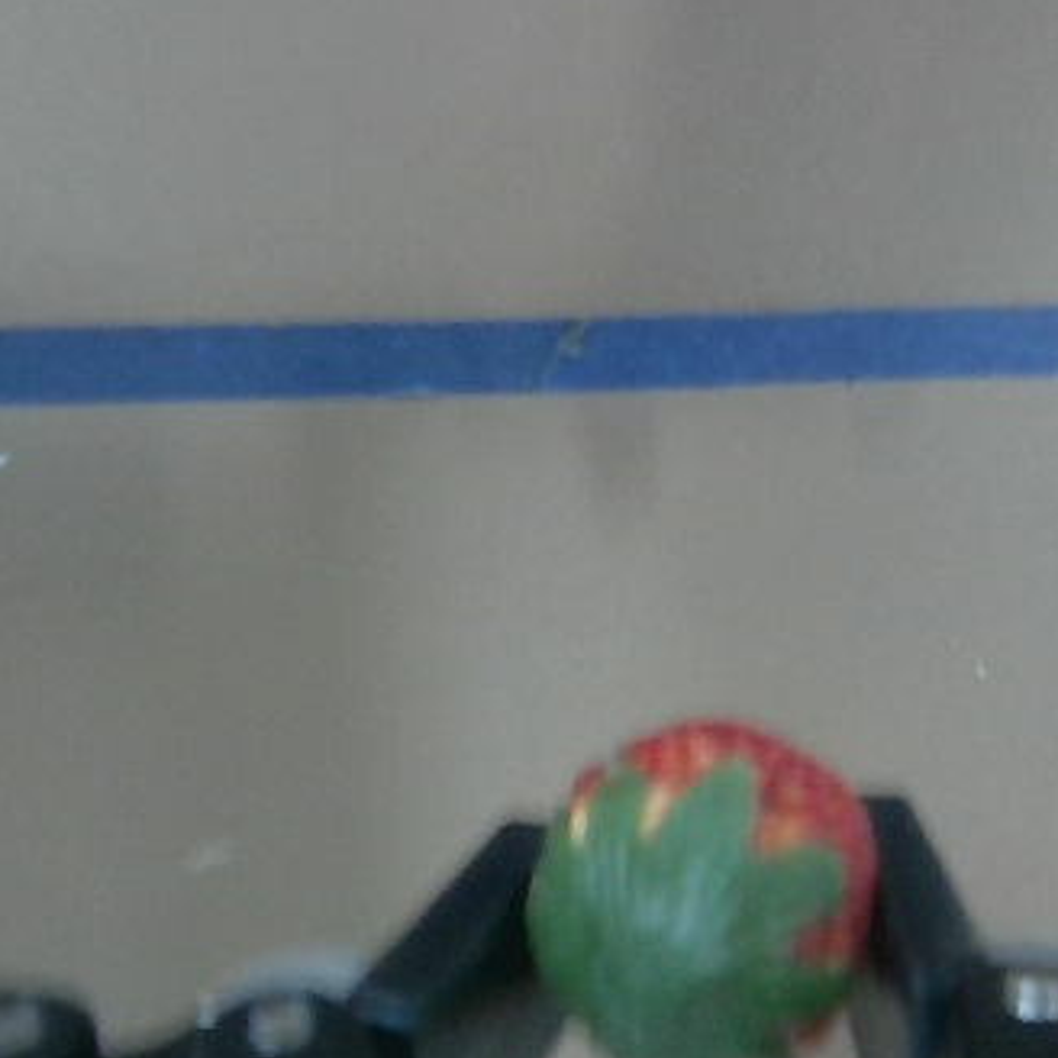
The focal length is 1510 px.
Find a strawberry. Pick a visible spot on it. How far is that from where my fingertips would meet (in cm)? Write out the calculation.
Where the fingertips would meet: pixel (692, 891), depth ≈ 15.9 cm
Strawberry: pixel (698, 914), depth ≈ 12.4 cm
Forward = object depth − fingertip depth = 12.4 − 15.9 = -3.5 cm
Right of the fingertips ≈ -0.2 cm
Down from the fingertips ≈ -0.7 cm
Straight-line distance = √(forward² + right² + down²) = √((-3.5)² + (-0.2)² + (-0.7)²) = 3.6 cm
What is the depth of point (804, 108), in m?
0.188
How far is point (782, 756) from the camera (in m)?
0.134
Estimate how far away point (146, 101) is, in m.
0.174
